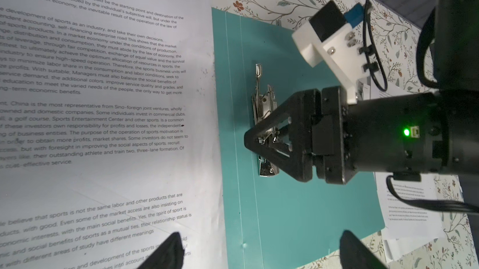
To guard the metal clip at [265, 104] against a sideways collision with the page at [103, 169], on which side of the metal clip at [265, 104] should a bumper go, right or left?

left

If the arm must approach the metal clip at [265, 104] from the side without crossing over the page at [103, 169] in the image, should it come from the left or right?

right

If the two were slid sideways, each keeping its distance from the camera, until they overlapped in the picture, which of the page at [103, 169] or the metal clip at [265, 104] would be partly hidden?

the metal clip

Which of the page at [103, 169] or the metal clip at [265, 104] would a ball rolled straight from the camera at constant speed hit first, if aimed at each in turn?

the page

